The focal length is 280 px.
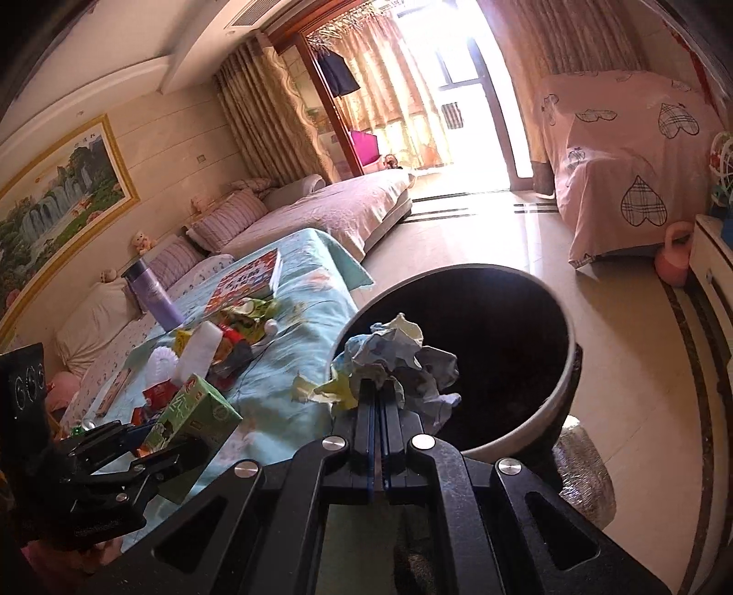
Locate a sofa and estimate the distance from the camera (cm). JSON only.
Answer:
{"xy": [320, 211], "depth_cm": 144.4}

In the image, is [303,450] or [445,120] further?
[445,120]

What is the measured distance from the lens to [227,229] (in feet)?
6.72

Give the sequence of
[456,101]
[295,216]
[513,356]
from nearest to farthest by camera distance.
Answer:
[513,356]
[295,216]
[456,101]

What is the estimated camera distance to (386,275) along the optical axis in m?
1.43

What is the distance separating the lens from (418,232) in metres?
1.75

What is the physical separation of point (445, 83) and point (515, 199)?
81.52 inches

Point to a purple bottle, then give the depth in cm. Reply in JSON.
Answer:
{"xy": [151, 298], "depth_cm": 50.5}

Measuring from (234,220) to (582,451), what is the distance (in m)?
2.55

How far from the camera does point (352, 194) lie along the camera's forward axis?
1570 millimetres

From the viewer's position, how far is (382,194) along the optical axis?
1652 mm

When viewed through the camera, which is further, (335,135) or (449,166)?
(449,166)

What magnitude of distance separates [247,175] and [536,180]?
111.53 inches

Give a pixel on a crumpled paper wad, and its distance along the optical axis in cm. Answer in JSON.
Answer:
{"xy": [393, 361], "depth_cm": 12.5}

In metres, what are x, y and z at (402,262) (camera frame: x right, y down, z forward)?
(0.163, -0.279, 1.489)

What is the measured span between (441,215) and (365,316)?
1.78 metres

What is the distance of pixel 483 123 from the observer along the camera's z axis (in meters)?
2.52

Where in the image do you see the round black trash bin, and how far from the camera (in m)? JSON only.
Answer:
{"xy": [568, 361], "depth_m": 0.142}

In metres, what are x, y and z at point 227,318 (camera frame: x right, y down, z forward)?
(-0.233, 0.007, 0.413)

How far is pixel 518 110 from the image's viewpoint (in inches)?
50.35

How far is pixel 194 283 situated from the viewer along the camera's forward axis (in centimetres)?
155.3
